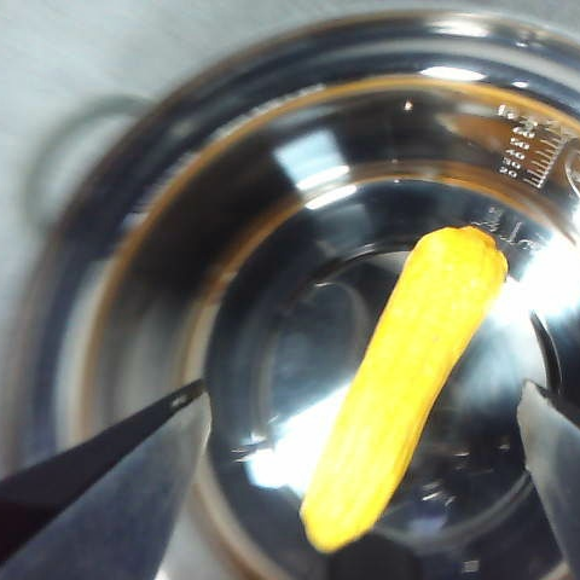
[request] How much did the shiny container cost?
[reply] Can't tell from the photo
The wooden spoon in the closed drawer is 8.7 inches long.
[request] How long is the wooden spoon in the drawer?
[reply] The wooden spoon is 8.7 inches long.
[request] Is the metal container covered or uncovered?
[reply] Uncovered
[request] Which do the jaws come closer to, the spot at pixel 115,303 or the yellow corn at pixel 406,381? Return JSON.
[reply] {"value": "yellow corn"}
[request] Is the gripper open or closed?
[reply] The gripper is open.
